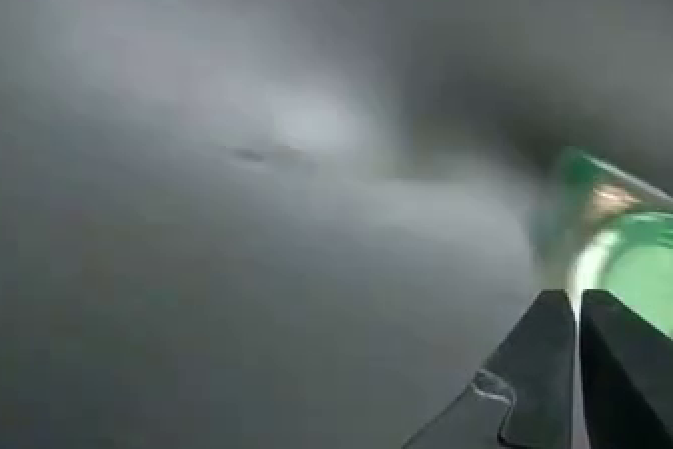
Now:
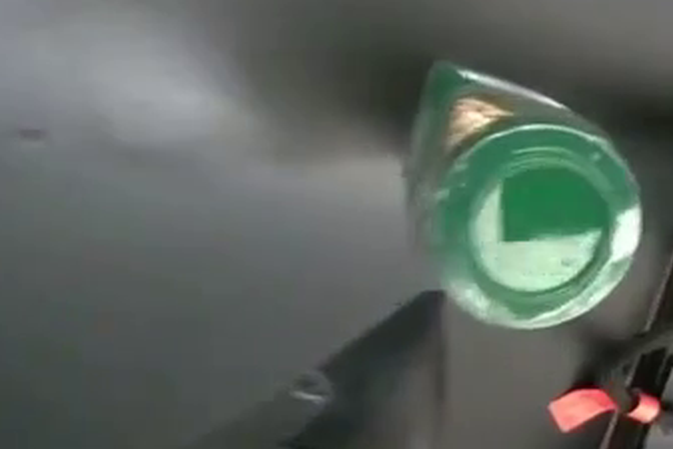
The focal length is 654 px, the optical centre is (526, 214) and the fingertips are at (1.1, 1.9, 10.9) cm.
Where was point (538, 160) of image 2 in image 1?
[662, 241]
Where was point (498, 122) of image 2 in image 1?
[631, 206]
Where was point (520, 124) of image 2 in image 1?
[648, 211]
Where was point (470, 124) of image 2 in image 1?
[608, 204]
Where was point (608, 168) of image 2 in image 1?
out of view
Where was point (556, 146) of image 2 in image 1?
out of view
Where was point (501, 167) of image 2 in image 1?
[636, 241]
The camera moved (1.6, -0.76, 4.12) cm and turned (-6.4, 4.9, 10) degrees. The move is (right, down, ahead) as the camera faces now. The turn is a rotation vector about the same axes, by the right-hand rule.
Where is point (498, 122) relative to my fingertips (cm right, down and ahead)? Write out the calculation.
Match in image 1: (631, 206)
Lens distortion: small
Corrected for the turn = (631, 206) rotated by (6.4, -4.9, -10) degrees = (566, 120)
Parallax in x = 566 − 498 = 68 px
Pixels from centre = 566 − 526 = 40 px
Depth = (focal length × move right − pixels from centre × move ahead) ÷ parallax = (654 × 1.6 − 40 × 4.12) ÷ 68 = (1046.4 − 164.8) ÷ 68 = 881.6 ÷ 68 = 13.0 cm
Right of the camera = (x − centre x) × depth ÷ focal length = (498 − 526) × 13.0 ÷ 654 = -0.6 cm
Down from the camera = (y − centre y) × depth ÷ focal length = (122 − 214) × 13.0 ÷ 654 = -1.8 cm
Offset = (right, down, depth) − fingertips = (-0.6, -1.8, 13.0) − (1.1, 1.9, 10.9) = (-1.7, -3.7, 2.1) cm
Between the fingers? no
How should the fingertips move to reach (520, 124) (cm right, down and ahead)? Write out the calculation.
Match in image 1: (648, 211)
Lens distortion: small
Corrected for the turn = (648, 211) rotated by (6.4, -4.9, -10) degrees = (583, 122)
Parallax in x = 583 − 520 = 63 px
Pixels from centre = 583 − 526 = 57 px
Depth = (focal length × move right − pixels from centre × move ahead) ÷ parallax = (654 × 1.6 − 57 × 4.12) ÷ 63 = (1046.4 − 234.84) ÷ 63 = 811.56 ÷ 63 = 12.9 cm
Right of the camera = (x − centre x) × depth ÷ focal length = (520 − 526) × 12.9 ÷ 654 = -0.1 cm
Down from the camera = (y − centre y) × depth ÷ focal length = (124 − 214) × 12.9 ÷ 654 = -1.8 cm
Offset = (right, down, depth) − fingertips = (-0.1, -1.8, 12.9) − (1.1, 1.9, 10.9) = (-1.2, -3.7, 2.0) cm
Between the fingers? no
